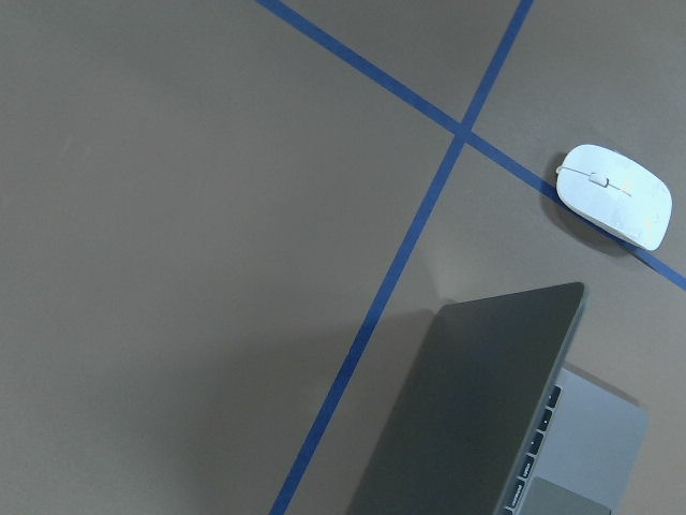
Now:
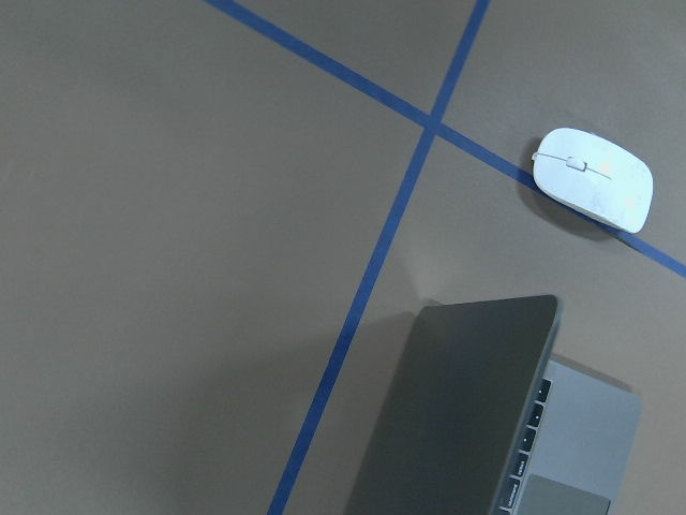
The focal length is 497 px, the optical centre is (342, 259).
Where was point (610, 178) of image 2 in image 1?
[630, 196]
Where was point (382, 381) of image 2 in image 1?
[398, 374]
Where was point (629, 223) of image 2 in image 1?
[646, 241]
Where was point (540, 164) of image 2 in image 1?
[564, 178]
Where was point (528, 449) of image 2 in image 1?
[535, 451]
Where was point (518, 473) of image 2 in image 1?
[523, 475]
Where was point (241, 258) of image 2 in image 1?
[274, 245]
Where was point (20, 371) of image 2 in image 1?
[62, 335]
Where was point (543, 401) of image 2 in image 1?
[553, 407]
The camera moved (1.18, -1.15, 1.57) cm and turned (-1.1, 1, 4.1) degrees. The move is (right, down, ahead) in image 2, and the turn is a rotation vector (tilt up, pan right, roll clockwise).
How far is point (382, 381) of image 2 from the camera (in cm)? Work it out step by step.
In image 1: (398, 374)
Lens distortion: small
Corrected for the turn = (398, 374) rotated by (1.1, -1, -4.1) degrees = (397, 360)
Shift in y = 360 - 381 = -21 px
Pixels from centre = 360 - 259 = 101 px
Depth = (focal length · move down - pixels from centre · move ahead) / shift = (497 · (-1.15) - 101 · 1.57) / (-21) = (-571.55 - 158.57) / (-21) = -730.12 / (-21) = 34.8 cm
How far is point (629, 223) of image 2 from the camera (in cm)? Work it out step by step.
In image 1: (646, 241)
Lens distortion: small
Corrected for the turn = (646, 241) rotated by (1.1, -1, -4.1) degrees = (632, 210)
Shift in y = 210 - 223 = -13 px
Pixels from centre = 210 - 259 = -49 px
Depth = (focal length · move down - pixels from centre · move ahead) / shift = (497 · (-1.15) - (-49) · 1.57) / (-13) = (-571.55 - (-76.93)) / (-13) = -494.62 / (-13) = 38.0 cm
